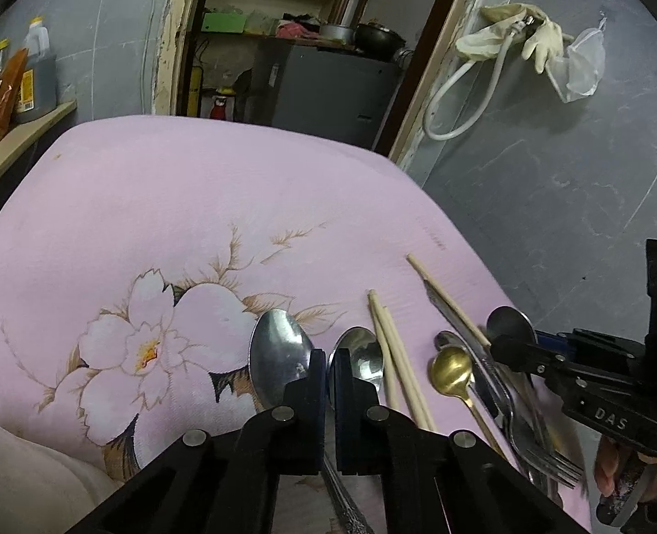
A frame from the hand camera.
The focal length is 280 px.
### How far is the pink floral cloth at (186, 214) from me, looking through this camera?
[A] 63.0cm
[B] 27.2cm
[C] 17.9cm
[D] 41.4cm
[C]

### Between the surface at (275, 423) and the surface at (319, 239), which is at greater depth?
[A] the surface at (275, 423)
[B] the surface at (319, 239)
[B]

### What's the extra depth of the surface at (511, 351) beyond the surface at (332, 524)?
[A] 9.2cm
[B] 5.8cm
[B]

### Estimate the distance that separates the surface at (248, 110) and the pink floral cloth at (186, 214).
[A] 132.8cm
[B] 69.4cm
[A]

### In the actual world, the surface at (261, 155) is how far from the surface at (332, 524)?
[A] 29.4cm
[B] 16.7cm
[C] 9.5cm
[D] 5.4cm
[A]

